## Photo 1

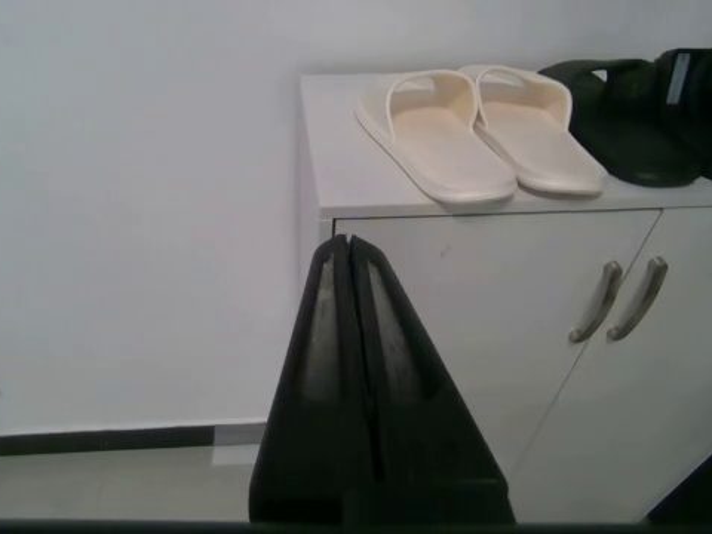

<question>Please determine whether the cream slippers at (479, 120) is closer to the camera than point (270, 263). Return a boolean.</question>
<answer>true</answer>
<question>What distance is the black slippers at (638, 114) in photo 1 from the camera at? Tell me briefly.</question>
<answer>419 millimetres from the camera.</answer>
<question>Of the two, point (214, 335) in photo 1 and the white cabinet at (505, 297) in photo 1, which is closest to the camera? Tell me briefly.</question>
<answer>The white cabinet at (505, 297) in photo 1, by the look of it.</answer>
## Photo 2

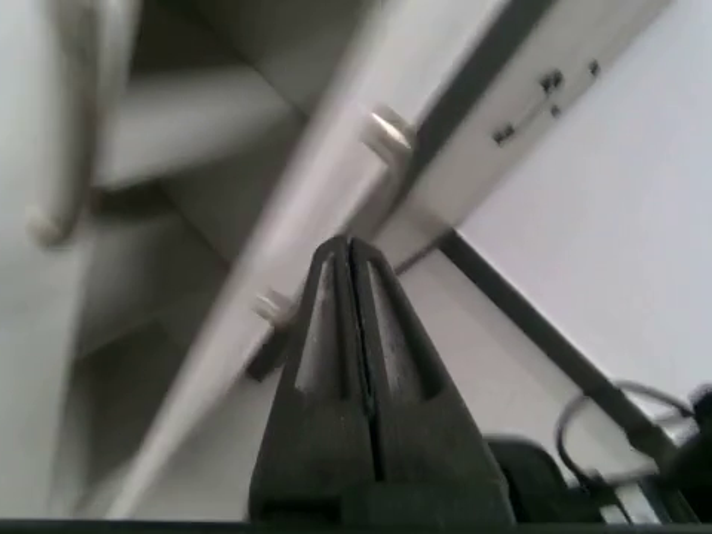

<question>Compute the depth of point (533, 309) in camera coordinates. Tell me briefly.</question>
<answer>Roughly 1239 millimetres from the viewpoint.</answer>
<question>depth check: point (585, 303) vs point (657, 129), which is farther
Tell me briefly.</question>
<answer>It's point (585, 303).</answer>
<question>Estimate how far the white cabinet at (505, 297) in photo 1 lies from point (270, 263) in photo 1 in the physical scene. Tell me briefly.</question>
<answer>Close to 349 millimetres.</answer>
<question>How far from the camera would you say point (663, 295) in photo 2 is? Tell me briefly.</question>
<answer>Depth: 1079 millimetres.</answer>
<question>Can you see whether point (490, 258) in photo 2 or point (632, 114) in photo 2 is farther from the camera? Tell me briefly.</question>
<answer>Point (490, 258) in photo 2 sits farther back.</answer>
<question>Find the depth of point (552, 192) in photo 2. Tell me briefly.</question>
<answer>Roughly 1119 millimetres.</answer>
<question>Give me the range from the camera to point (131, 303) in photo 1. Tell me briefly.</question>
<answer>653 millimetres, roughly.</answer>
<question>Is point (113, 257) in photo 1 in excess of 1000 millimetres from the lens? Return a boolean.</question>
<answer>false</answer>
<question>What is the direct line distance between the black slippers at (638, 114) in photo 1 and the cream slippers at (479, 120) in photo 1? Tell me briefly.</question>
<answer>The distance is about 140 millimetres.</answer>
